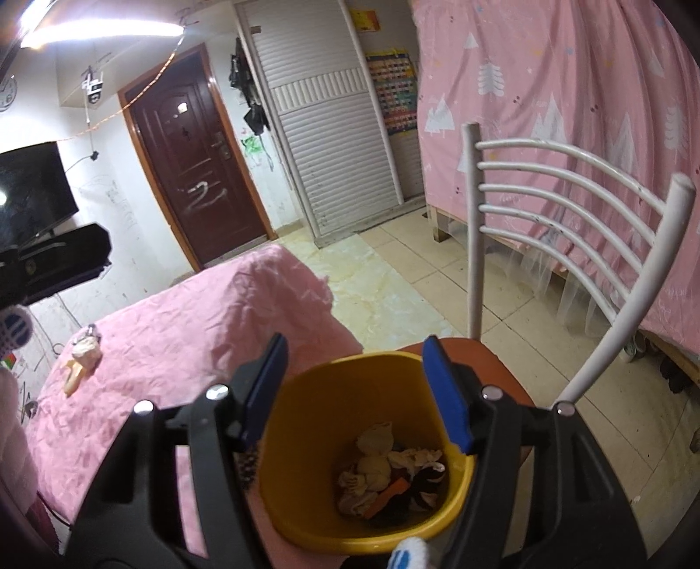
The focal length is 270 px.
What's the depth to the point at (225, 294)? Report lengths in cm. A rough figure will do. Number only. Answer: 26
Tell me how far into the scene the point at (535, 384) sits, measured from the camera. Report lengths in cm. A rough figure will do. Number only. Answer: 75
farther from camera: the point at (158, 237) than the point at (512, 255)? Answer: Yes.
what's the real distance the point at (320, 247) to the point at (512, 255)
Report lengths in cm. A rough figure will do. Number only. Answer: 139
